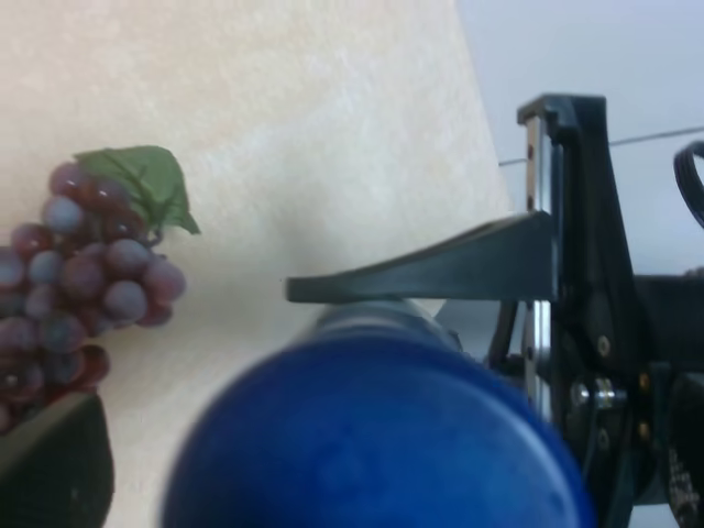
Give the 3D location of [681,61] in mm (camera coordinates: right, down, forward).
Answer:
(330, -199, 675)

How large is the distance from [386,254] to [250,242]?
0.164 metres

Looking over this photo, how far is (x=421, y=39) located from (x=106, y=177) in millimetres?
421

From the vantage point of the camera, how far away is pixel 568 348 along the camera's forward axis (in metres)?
0.199

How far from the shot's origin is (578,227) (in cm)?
19.0

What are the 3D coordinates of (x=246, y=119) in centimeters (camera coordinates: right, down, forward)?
(-6.9, -9.4, 44.8)

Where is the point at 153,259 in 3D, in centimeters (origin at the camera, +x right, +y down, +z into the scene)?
(-8.7, -0.1, 29.5)

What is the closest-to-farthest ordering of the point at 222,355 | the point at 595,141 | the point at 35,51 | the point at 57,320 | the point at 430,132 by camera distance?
1. the point at 595,141
2. the point at 57,320
3. the point at 35,51
4. the point at 222,355
5. the point at 430,132

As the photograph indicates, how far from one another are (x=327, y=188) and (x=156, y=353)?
0.196 meters

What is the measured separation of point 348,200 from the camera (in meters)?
0.535

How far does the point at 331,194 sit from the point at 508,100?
0.328m

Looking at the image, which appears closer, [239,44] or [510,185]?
[239,44]

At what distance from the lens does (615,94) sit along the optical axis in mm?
713

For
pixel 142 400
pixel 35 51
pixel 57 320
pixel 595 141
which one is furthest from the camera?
pixel 142 400

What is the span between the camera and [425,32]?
0.651 metres

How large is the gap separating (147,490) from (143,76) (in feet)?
0.755

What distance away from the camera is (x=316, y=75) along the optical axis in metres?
0.512

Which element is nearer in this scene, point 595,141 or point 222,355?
point 595,141

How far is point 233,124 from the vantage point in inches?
17.26

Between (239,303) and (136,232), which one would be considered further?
(239,303)

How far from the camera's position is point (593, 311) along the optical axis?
0.187 meters

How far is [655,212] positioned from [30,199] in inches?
26.25

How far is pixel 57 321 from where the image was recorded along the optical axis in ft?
0.882
